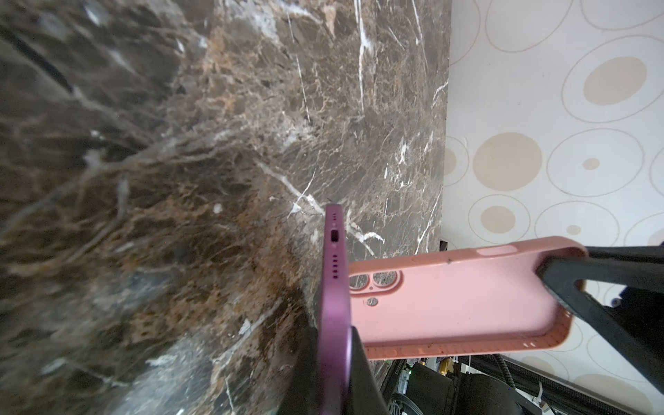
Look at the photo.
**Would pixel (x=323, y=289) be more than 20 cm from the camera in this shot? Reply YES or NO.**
NO.

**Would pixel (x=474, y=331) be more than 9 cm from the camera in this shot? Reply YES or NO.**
YES.

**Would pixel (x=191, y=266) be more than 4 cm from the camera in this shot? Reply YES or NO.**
YES.

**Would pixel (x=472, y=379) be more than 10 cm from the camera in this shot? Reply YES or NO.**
YES.

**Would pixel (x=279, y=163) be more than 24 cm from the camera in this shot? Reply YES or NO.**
NO.

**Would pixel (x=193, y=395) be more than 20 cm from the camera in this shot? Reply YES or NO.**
NO.

